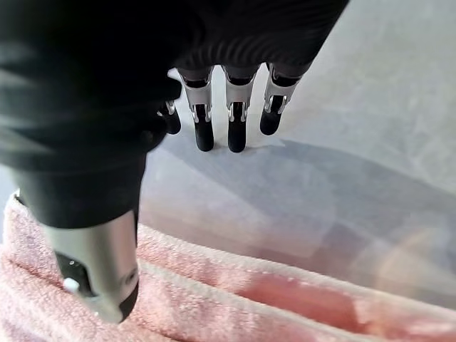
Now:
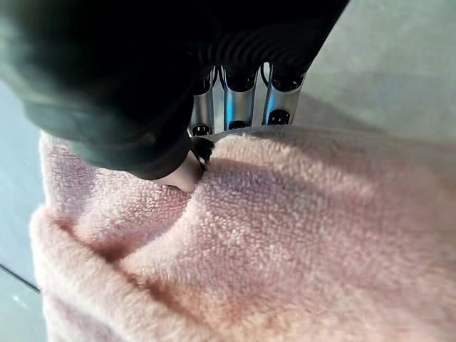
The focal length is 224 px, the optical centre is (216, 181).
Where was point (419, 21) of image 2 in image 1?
[315, 73]
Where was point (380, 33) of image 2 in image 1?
hidden
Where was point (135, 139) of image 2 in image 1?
on the gripper
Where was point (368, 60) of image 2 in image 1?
hidden
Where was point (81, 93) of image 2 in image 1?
on the gripper
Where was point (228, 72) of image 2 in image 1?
on the gripper
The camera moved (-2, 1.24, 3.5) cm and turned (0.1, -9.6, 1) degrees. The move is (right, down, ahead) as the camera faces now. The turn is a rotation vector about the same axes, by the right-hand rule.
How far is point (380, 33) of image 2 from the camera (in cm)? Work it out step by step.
Match in image 1: hidden, so can't triangulate
Depth ~ 16.5 cm
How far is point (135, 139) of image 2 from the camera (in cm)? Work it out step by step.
Match in image 1: it moves with the camera, so can't triangulate
Depth ~ 6.3 cm
